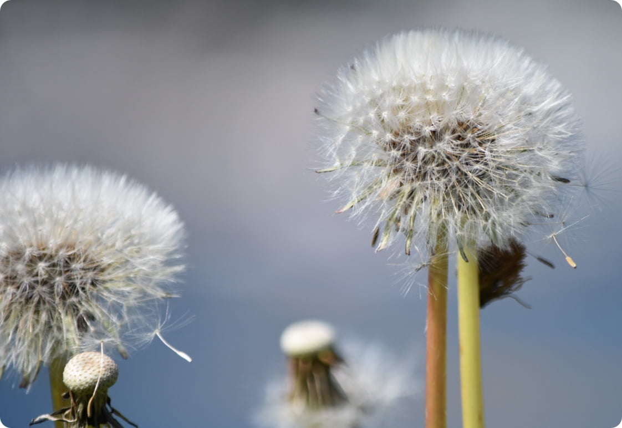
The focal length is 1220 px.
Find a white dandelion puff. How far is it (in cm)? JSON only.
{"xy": [448, 138], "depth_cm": 20.8}
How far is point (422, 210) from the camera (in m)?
0.209
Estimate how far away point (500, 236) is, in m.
0.211
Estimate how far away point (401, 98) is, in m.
0.209
